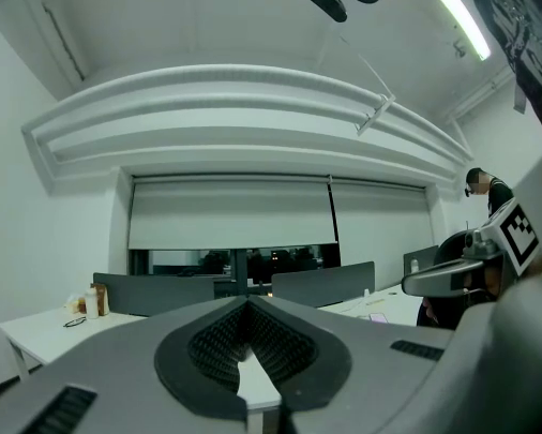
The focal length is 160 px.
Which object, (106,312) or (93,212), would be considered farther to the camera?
(93,212)

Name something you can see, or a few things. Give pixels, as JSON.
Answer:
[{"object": "ceiling strip light", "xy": [463, 20]}]

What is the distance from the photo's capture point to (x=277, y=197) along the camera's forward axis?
1344 millimetres

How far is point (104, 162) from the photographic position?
852mm

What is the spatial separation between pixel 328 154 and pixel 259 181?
2.056ft

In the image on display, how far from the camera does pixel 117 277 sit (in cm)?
66.6

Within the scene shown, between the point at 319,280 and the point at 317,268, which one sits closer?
the point at 319,280

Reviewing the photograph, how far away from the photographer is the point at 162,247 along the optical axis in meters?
1.036

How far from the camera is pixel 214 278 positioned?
45.56 inches

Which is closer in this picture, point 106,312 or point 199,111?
point 106,312

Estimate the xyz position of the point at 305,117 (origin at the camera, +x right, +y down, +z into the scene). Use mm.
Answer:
(297, -792, 1186)

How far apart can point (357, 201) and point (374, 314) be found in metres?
1.075

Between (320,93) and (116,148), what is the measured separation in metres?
1.596

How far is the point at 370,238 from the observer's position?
1.488m

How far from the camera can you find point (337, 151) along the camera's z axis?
1379mm

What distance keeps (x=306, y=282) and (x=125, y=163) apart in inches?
60.82

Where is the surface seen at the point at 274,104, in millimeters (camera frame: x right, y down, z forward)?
(42, -697, 895)

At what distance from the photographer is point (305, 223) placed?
135.5cm
